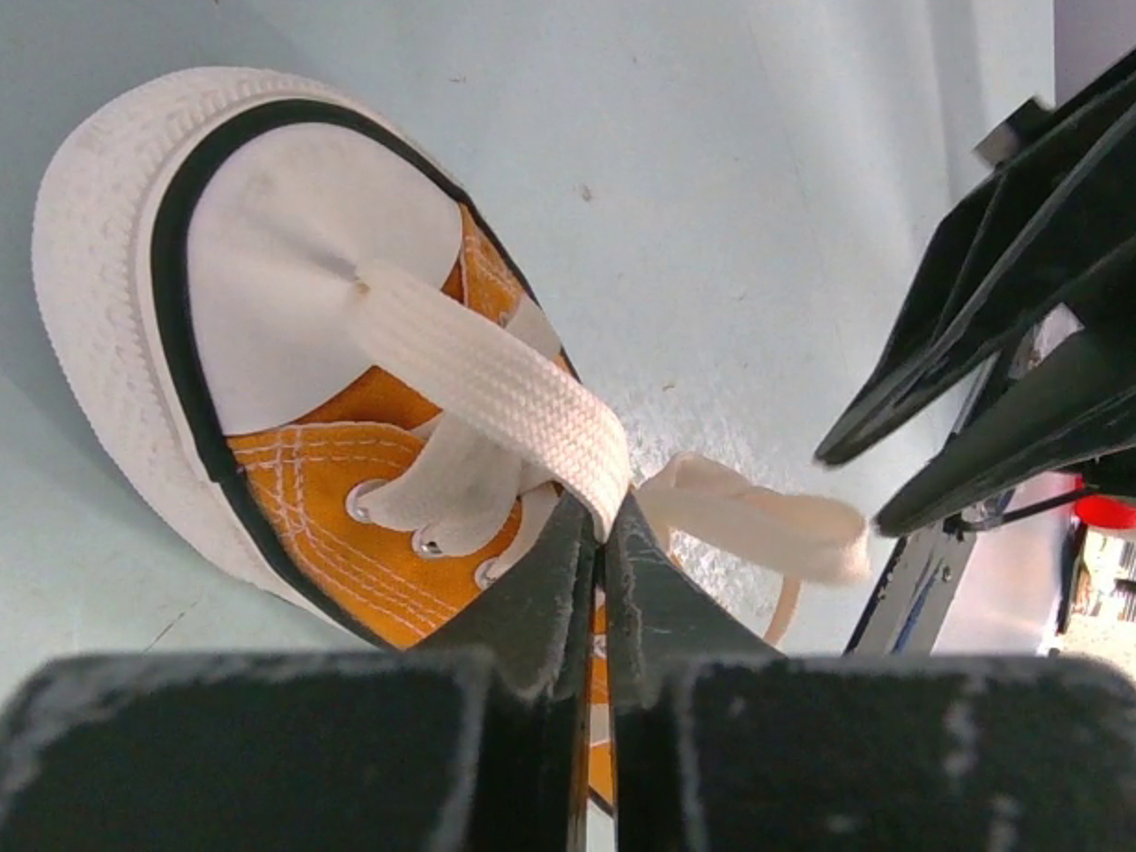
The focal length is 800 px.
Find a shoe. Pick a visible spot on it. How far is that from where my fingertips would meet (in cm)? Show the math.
Where the fingertips would meet: pixel (599, 503), depth: about 14.9 cm
Shoe: pixel (348, 416), depth: about 13.2 cm
Forward = object depth - fingertip depth = 13.2 - 14.9 = -1.7 cm
Right of the fingertips: about -4.1 cm
Down from the fingertips: about -1.6 cm
Total distance = sqrt(forward^2 + right^2 + down^2) = sqrt((-1.7)^2 + (-4.1)^2 + (-1.6)^2) = 4.7 cm
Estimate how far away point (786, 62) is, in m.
0.317
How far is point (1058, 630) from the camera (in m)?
1.041
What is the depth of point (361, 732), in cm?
3.2
